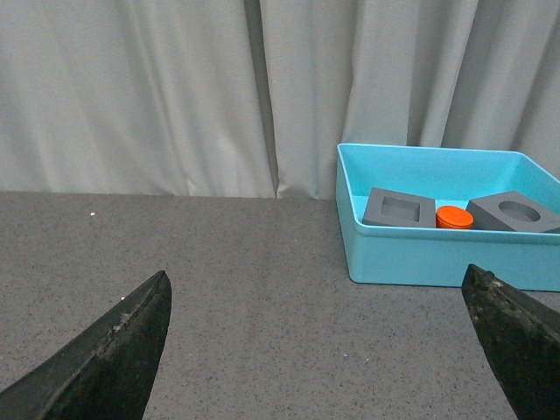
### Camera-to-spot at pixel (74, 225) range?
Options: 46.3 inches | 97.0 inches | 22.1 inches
22.1 inches

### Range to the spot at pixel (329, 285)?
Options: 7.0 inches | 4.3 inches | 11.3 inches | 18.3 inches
18.3 inches

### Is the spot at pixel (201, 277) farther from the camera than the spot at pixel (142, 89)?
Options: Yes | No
No

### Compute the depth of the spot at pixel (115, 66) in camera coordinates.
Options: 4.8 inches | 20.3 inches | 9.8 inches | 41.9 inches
20.3 inches

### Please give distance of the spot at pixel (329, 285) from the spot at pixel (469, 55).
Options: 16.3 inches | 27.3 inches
16.3 inches

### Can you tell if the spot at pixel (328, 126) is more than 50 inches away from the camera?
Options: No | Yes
No

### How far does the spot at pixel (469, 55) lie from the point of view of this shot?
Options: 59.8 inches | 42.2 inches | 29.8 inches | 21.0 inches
21.0 inches

